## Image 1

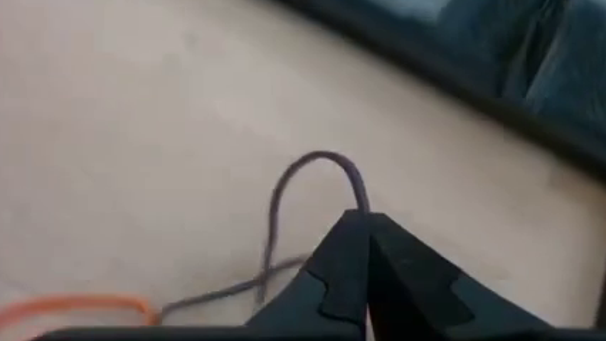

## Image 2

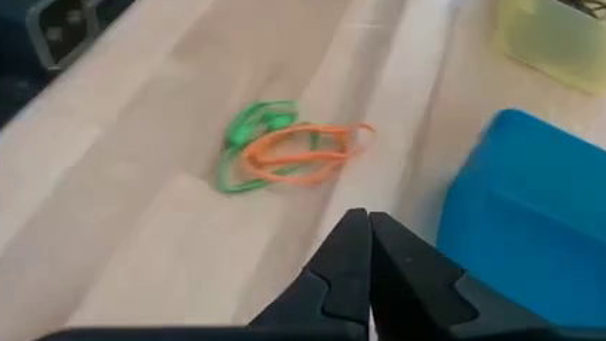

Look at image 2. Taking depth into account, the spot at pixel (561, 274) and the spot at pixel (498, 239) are 0.047 metres apart.
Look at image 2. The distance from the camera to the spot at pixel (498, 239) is 0.299 metres.
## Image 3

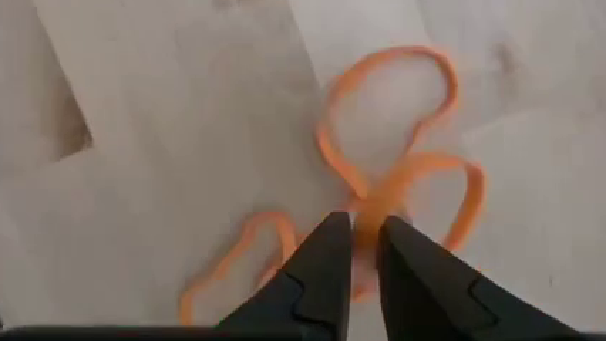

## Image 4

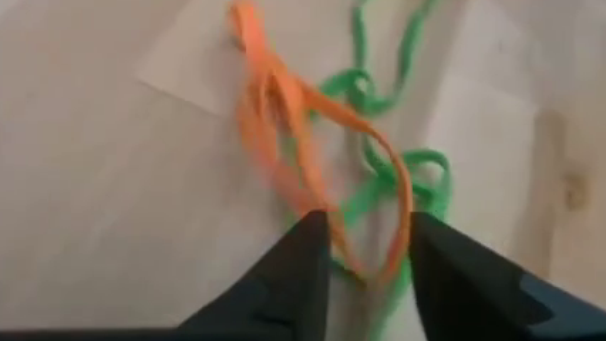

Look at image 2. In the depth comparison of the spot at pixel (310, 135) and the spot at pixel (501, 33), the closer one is the spot at pixel (310, 135).
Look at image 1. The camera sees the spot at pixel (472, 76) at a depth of 0.215 metres.
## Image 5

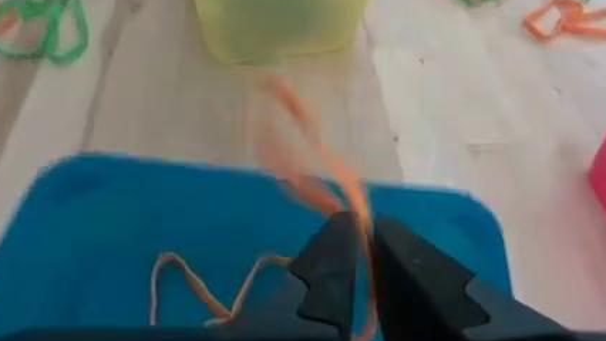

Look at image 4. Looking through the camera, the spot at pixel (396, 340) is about 0.122 metres away.
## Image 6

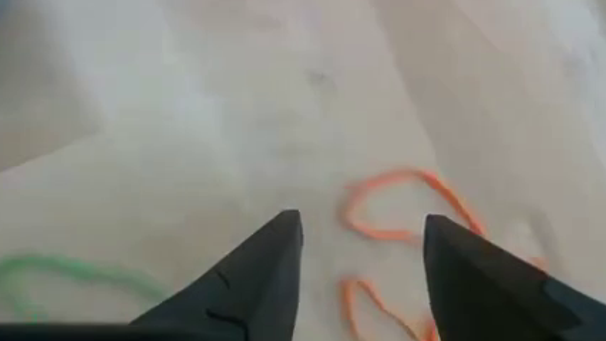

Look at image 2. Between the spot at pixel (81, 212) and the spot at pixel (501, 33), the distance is 0.358 metres.
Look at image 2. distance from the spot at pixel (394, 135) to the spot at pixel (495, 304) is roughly 0.266 metres
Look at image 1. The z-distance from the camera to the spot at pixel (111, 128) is 0.196 metres.
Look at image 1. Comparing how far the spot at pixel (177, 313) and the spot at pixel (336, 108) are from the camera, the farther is the spot at pixel (336, 108).
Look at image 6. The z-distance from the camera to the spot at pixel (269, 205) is 0.214 metres.
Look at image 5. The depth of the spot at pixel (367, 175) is 0.274 metres.
